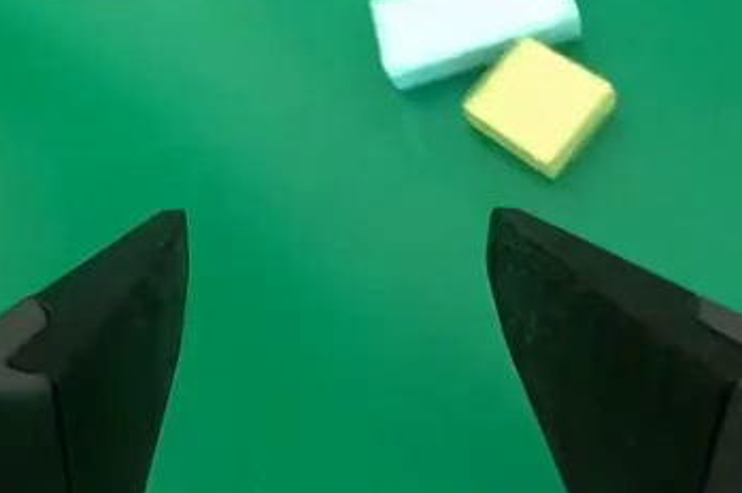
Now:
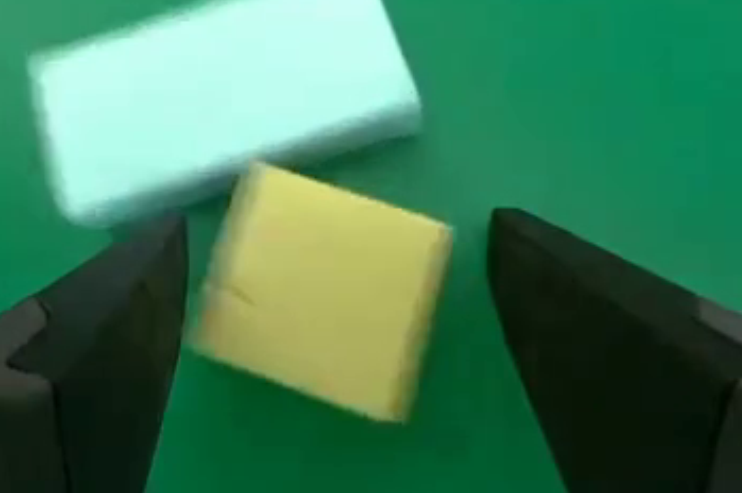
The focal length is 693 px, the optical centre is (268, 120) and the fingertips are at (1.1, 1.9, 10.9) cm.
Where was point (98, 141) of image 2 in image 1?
[405, 39]
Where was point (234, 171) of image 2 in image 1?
[474, 56]
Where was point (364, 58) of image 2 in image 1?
out of view
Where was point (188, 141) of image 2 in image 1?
[450, 39]
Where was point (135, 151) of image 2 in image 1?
[423, 44]
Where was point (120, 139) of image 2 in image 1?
[416, 38]
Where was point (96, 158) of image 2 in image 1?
[404, 47]
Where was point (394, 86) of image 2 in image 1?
[564, 8]
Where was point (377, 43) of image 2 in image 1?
out of view
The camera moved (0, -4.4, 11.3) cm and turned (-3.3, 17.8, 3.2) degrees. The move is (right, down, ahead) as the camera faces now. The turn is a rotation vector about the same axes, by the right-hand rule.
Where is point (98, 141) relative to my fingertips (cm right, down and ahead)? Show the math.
Same point in image 1: (405, 39)
Lens distortion: small
Corrected for the turn = (405, 39) rotated by (3.3, -17.8, -3.2) degrees = (182, -2)
Disparity in y = -2 - 141 = -143 px
Pixels from centre = -2 - 120 = -122 px
Depth = (focal length * move down - pixels from centre * move ahead) / disparity = (693 * (-4.4) - (-122) * 11.3) / (-143) = (-3049.2 - (-1378.6)) / (-143) = -1670.6 / (-143) = 11.7 cm
Right of the camera = (x - centre x) * depth / focal length = (98 - 268) * 11.7 / 693 = -2.9 cm
Down from the camera = (y - centre y) * depth / focal length = (141 - 120) * 11.7 / 693 = 0.4 cm
Offset = (right, down, depth) - fingertips = (-2.9, 0.4, 11.7) - (1.1, 1.9, 10.9) = (-4.0, -1.5, 0.8) cm
Would the fingertips close on that exact spot? maybe
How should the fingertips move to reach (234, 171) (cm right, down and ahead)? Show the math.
Same point in image 1: (474, 56)
Lens distortion: small
Corrected for the turn = (474, 56) rotated by (3.3, -17.8, -3.2) degrees = (249, 14)
Disparity in y = 14 - 171 = -157 px
Pixels from centre = 14 - 120 = -106 px
Depth = (focal length * move down - pixels from centre * move ahead) / disparity = (693 * (-4.4) - (-106) * 11.3) / (-157) = (-3049.2 - (-1197.8)) / (-157) = -1851.4 / (-157) = 11.8 cm
Right of the camera = (x - centre x) * depth / focal length = (234 - 268) * 11.8 / 693 = -0.6 cm
Down from the camera = (y - centre y) * depth / focal length = (171 - 120) * 11.8 / 693 = 0.9 cm
Offset = (right, down, depth) - fingertips = (-0.6, 0.9, 11.8) - (1.1, 1.9, 10.9) = (-1.7, -1.0, 0.9) cm
Would the fingertips close on that exact spot? maybe
